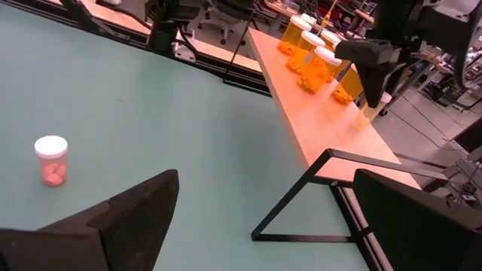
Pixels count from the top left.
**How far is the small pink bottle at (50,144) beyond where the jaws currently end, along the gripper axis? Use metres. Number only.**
0.128

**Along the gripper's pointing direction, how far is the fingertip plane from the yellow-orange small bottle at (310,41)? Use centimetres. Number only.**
34.4

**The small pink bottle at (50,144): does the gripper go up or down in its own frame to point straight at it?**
down

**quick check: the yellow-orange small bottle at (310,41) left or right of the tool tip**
right

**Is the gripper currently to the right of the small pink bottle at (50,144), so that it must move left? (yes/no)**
yes

